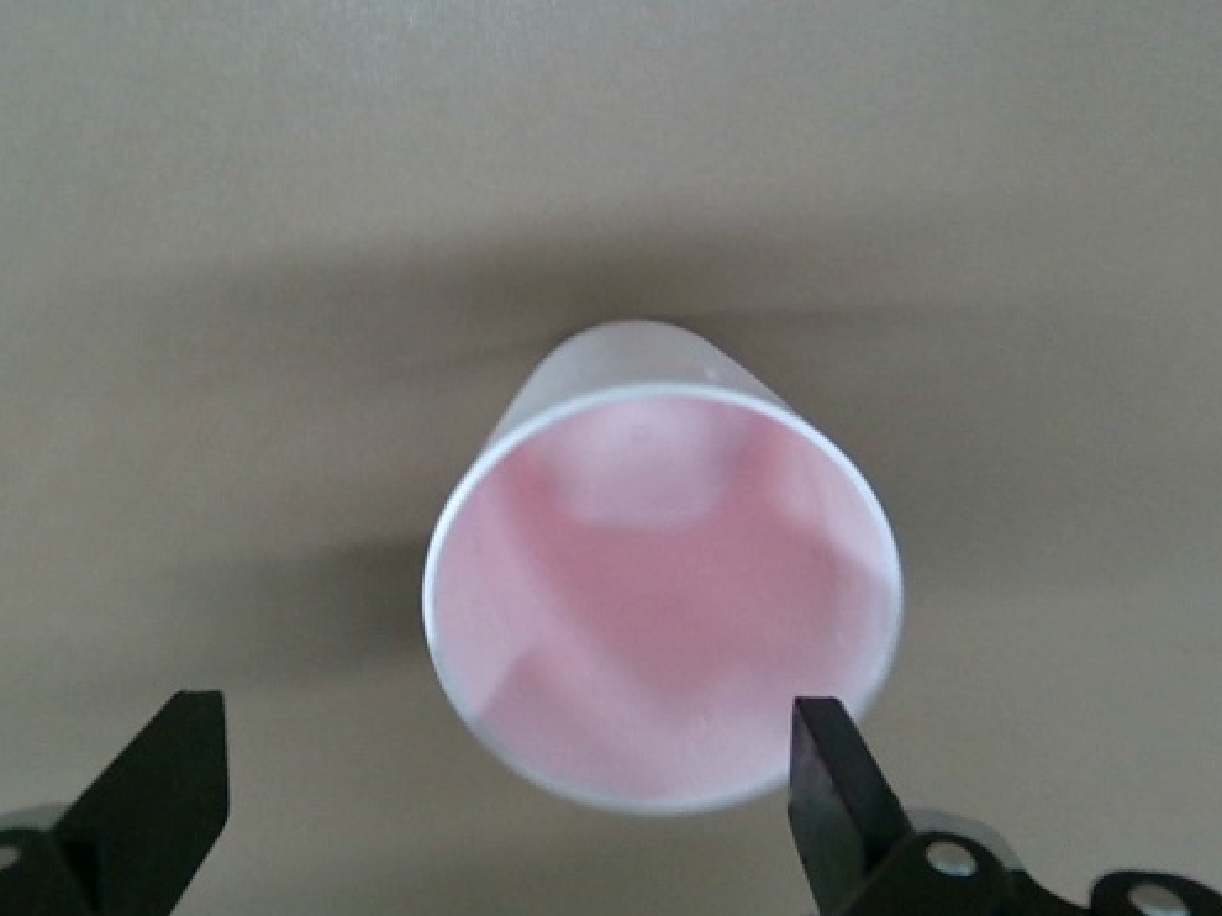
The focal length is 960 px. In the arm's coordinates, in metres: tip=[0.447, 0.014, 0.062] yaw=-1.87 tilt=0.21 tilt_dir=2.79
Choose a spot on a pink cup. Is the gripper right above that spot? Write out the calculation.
Pink cup: at (655, 630)
Going straight down, the gripper lands at: (512, 718)
Gap right in the picture ~ 0.027 m
Gap up in the picture ~ -0.004 m
Picture right, in the arm's axes = (cos(yaw), sin(yaw)) = (cos(-1.87), sin(-1.87)) = (-0.295, -0.956)
Picture up, in the arm's axes = (-sin(yaw), cos(yaw)) = (0.956, -0.295)
Move = gap right * picture right + gap up * picture up = 0.027 * (-0.295, -0.956) + (-0.004) * (0.956, -0.295) = (-0.012, -0.025) m
New position = tip + move = (0.447, 0.014) + (-0.012, -0.025) = (0.435, -0.011) m
Distance to move = sqrt((-0.012)**2 + (-0.025)**2) = 0.028 m
Lined up (within 0.02 m)? 0.028 >= 0.02, so no
